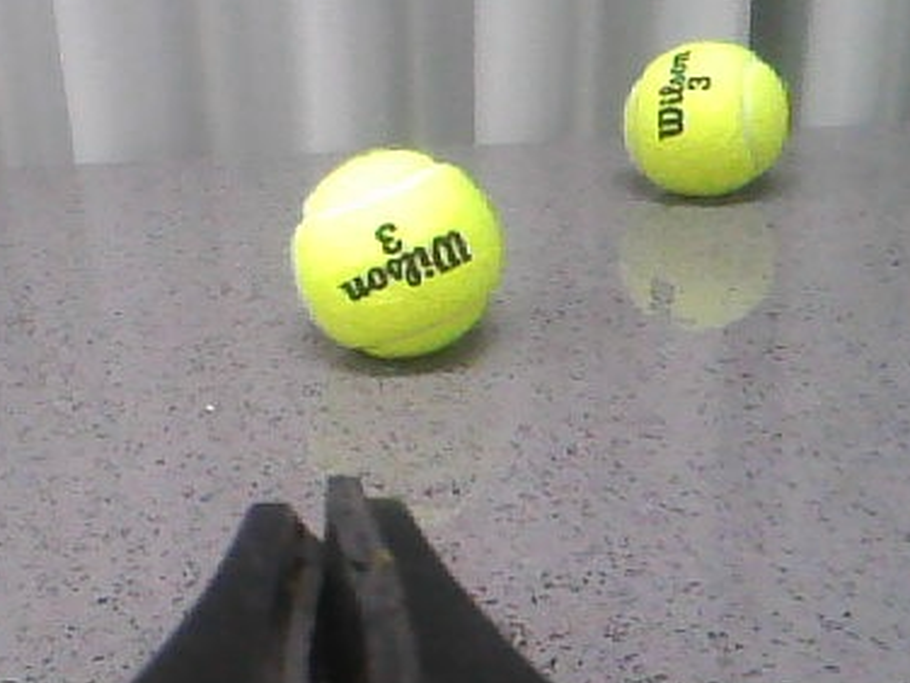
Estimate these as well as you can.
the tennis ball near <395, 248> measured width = 2.6 inches
